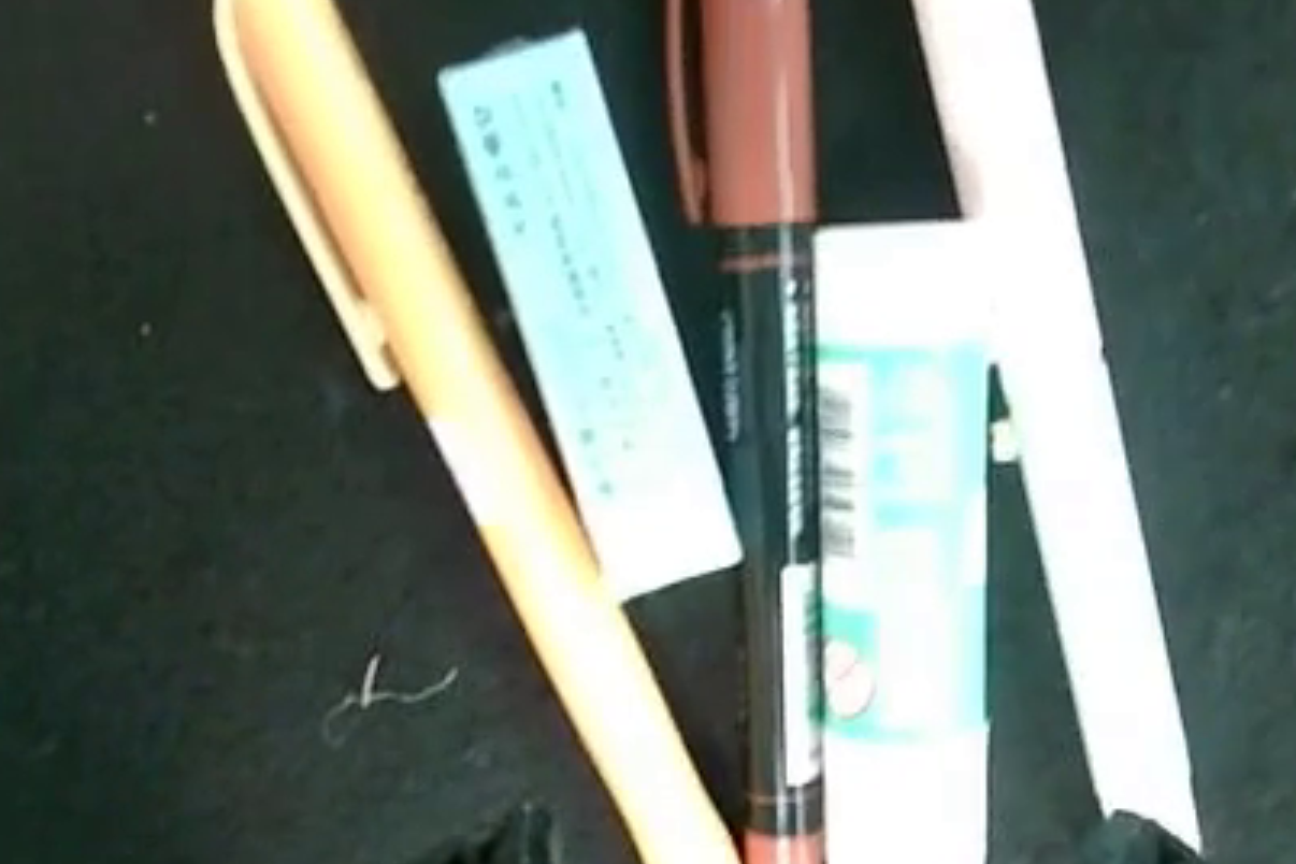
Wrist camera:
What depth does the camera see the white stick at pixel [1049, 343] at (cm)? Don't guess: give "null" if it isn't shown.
18.3cm

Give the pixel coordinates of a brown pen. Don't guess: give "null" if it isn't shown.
[752, 343]

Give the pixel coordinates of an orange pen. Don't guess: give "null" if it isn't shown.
[452, 369]

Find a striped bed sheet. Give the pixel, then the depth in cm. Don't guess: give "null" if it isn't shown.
null

